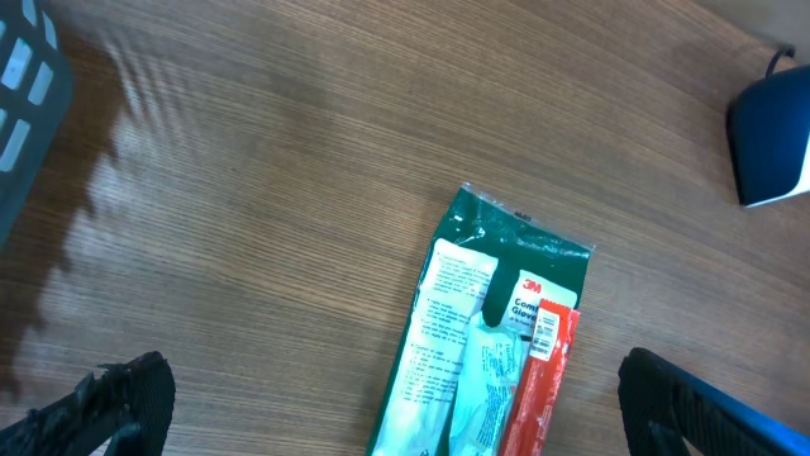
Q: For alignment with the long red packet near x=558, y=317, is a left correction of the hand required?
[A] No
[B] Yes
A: [A]
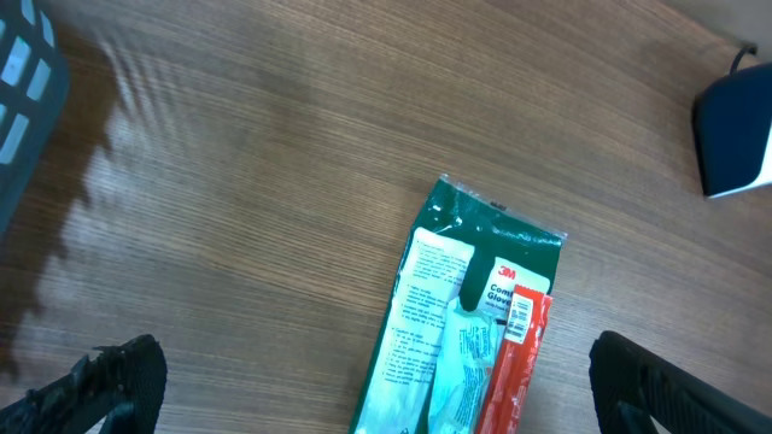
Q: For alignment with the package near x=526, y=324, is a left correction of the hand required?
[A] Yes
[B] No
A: [B]
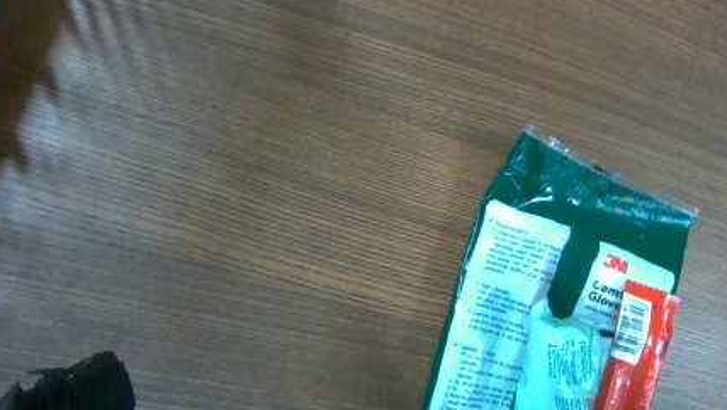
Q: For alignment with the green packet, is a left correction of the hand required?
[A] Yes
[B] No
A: [B]
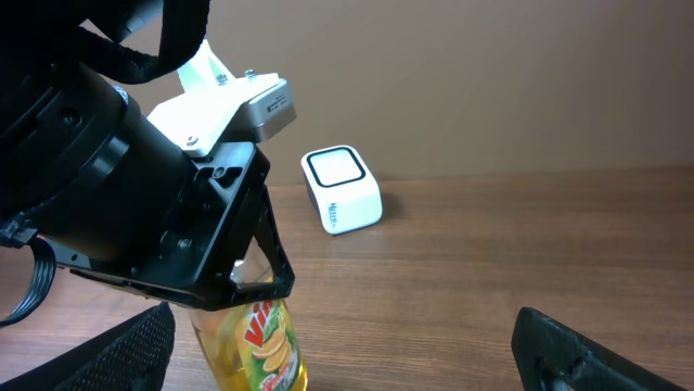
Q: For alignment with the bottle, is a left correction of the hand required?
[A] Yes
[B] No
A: [A]
